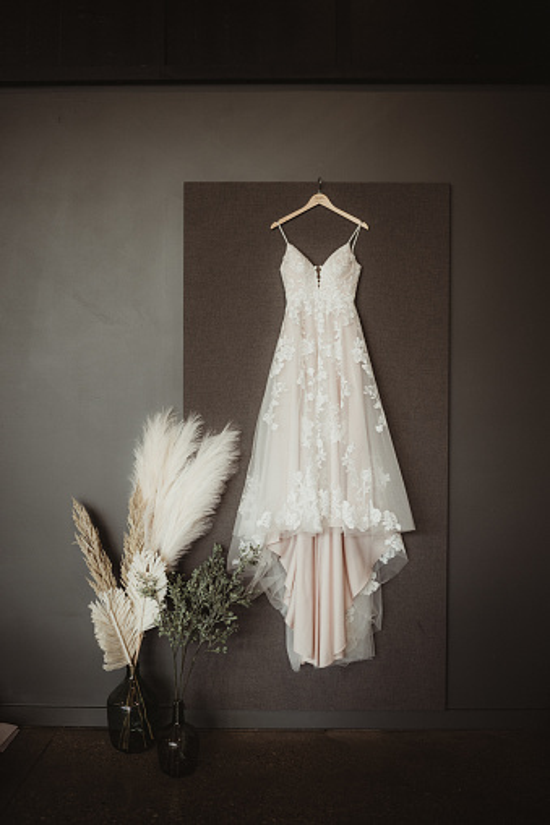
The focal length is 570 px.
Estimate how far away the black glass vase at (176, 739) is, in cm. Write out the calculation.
Edge pixels: (178, 699), (178, 777)
True size ≈ 28.5 cm
Size in the image = 777 - 699 = 78 px
Depth = focal length * true size / size in the image = 570 * 28.5 / 78 = 208.3 cm
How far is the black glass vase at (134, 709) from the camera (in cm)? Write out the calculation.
Edge pixels: (127, 667), (134, 753)
True size ≈ 33.4 cm
Size in the image = sqrt((134 - 127)^2 + (753 - 667)^2) = 86 px
Depth = focal length * true size / size in the image = 570 * 33.4 / 86 = 221.4 cm
